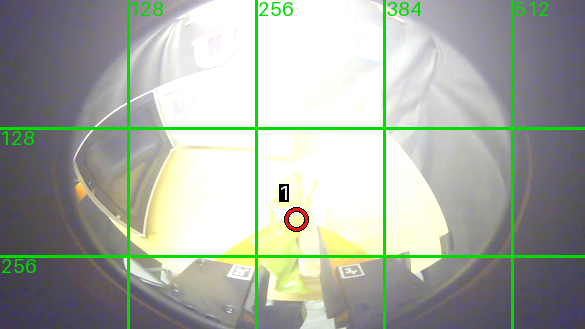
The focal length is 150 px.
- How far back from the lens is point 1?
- The range from the camera to point 1 is 10.7 centimeters.
